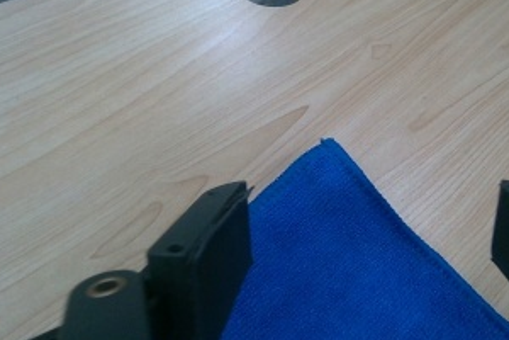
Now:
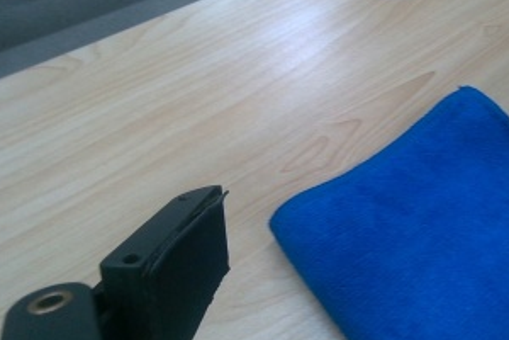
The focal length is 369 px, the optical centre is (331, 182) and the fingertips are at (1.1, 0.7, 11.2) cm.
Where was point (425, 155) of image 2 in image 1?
[276, 231]
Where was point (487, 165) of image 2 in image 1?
[350, 242]
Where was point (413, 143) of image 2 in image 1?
[261, 216]
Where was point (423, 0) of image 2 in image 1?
[305, 10]
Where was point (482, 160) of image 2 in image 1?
[345, 235]
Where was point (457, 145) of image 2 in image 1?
[315, 216]
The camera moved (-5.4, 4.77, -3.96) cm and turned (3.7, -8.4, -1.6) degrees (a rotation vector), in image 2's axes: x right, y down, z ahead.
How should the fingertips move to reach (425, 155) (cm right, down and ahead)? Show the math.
In image 1: (276, 231)
Lens distortion: small
With the camera's turn undone = (276, 231) rotated by (-3.7, 8.4, 1.6) degrees = (329, 254)
Parallax in y = 254 - 155 = 99 px
Pixels from centre = 254 - 182 = 72 px
Depth = (focal length * move down - pixels from centre * move ahead) / parallax = (369 * 4.77 - 72 * (-3.96)) / 99 = (1760.13 - (-285.12)) / 99 = 2045.25 / 99 = 20.7 cm
Right of the camera = (x - centre x) * depth / focal length = (425 - 331) * 20.7 / 369 = 5.3 cm
Down from the camera = (y - centre y) * depth / focal length = (155 - 182) * 20.7 / 369 = -1.5 cm
From the fingertips = (right, down, depth) - fingertips = (5.3, -1.5, 20.7) - (1.1, 0.7, 11.2) = (4.2, -2.2, 9.5) cm
Between the fingers? no
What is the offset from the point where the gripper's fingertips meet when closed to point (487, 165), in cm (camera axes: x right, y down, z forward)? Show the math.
In image 1: (350, 242)
Lens distortion: small
With the camera's turn undone = (350, 242) rotated by (-3.7, 8.4, 1.6) degrees = (404, 269)
Parallax in y = 269 - 165 = 104 px
Pixels from centre = 269 - 182 = 87 px
Depth = (focal length * move down - pixels from centre * move ahead) / parallax = (369 * 4.77 - 87 * (-3.96)) / 104 = (1760.13 - (-344.52)) / 104 = 2104.65 / 104 = 20.2 cm
Right of the camera = (x - centre x) * depth / focal length = (487 - 331) * 20.2 / 369 = 8.5 cm
Down from the camera = (y - centre y) * depth / focal length = (165 - 182) * 20.2 / 369 = -0.9 cm
From the fingertips = (right, down, depth) - fingertips = (8.5, -0.9, 20.2) - (1.1, 0.7, 11.2) = (7.4, -1.6, 9.0) cm
Between the fingers? no
